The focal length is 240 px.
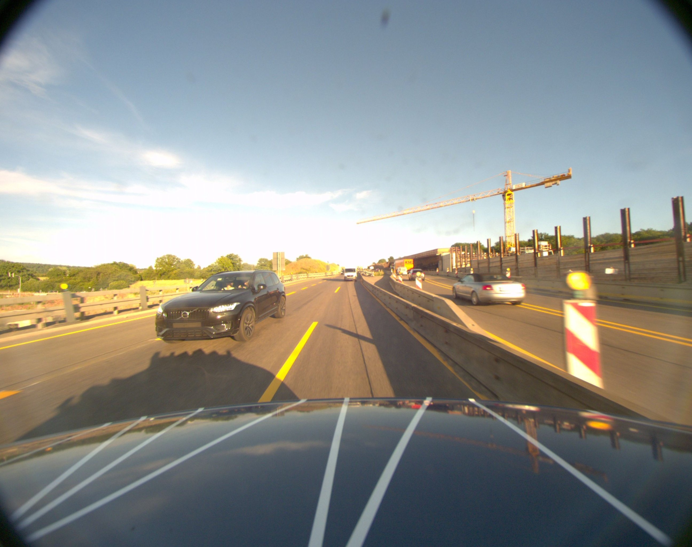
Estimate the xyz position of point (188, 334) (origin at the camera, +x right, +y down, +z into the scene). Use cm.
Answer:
(-335, 122, 511)

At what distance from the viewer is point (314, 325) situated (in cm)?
793

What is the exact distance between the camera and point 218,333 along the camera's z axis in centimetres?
517

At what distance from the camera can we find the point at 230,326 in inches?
207

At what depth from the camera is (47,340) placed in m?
7.27

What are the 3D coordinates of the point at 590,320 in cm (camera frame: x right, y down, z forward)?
(737, 134, 736)

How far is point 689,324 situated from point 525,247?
55.5m

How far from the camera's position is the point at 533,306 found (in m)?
7.78

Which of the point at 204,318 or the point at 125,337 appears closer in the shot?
the point at 204,318

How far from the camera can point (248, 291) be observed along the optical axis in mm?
7450

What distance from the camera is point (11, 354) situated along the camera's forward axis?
592 centimetres

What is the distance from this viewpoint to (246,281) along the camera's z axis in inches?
274

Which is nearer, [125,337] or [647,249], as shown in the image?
[125,337]

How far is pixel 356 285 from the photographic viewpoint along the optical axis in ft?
93.1

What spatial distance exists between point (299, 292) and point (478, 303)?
1479cm

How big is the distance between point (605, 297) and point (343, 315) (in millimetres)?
12333

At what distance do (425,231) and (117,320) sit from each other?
13.6 meters

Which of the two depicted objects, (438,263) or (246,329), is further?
(438,263)

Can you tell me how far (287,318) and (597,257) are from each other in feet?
91.4

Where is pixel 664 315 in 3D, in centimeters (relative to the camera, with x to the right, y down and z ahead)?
(1024, 126, 785)

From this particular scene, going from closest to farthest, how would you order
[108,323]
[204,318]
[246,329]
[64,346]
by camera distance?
[204,318] < [246,329] < [64,346] < [108,323]

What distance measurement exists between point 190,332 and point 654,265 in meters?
28.8

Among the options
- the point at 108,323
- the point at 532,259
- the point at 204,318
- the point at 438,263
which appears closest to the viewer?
the point at 204,318
